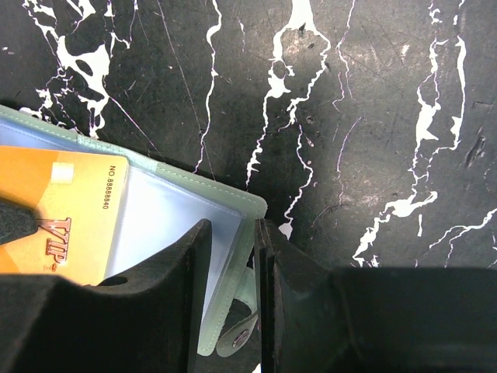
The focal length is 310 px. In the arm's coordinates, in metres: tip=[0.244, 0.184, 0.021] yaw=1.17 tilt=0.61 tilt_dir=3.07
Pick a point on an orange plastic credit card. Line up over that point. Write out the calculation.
Orange plastic credit card: at (73, 189)
Spot straight below the gripper: (234, 220)
Gap right in the picture ≈ -0.074 m
Gap up in the picture ≈ 0.016 m
Picture right, in the arm's axes = (cos(yaw), sin(yaw)) = (cos(1.17), sin(1.17)) = (0.390, 0.921)
Picture up, in the arm's axes = (-sin(yaw), cos(yaw)) = (-0.921, 0.390)
Move = gap right · picture right + gap up · picture up = -0.074 · (0.390, 0.921) + 0.016 · (-0.921, 0.390) = (-0.044, -0.062) m
Target = tip + move = (0.244, 0.184) + (-0.044, -0.062) = (0.200, 0.122) m
Distance to move = √((-0.044)² + (-0.062)²) = 0.076 m
Already lined up (within 0.02 m)? 0.076 ≥ 0.02, so no
